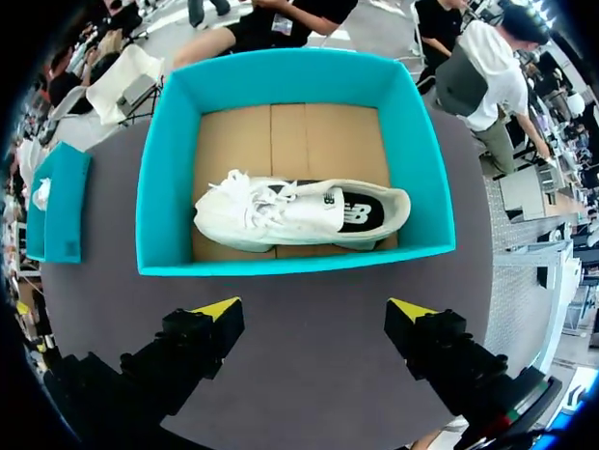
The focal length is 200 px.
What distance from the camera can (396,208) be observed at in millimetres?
222

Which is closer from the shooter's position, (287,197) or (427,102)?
(287,197)

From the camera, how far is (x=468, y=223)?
1.120 ft

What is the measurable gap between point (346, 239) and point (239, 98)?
308 millimetres

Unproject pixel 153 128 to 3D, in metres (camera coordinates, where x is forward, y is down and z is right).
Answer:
(0.190, -0.123, -0.191)

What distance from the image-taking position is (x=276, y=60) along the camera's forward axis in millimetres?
227

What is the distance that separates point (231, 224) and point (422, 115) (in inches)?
11.69

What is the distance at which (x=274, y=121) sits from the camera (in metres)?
0.337

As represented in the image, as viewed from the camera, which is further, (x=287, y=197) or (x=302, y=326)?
(x=302, y=326)

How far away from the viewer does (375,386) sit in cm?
29.5

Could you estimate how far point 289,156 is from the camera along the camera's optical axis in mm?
332

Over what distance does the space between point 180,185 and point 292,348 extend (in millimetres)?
322

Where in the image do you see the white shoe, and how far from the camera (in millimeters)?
(290, 213), 225 millimeters

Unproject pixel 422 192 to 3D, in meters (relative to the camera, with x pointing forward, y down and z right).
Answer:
(0.247, -0.047, 0.174)

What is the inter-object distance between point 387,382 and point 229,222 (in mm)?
426

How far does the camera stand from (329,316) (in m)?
0.311

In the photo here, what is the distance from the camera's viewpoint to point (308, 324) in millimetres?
308

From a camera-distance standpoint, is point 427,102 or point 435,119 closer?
point 435,119
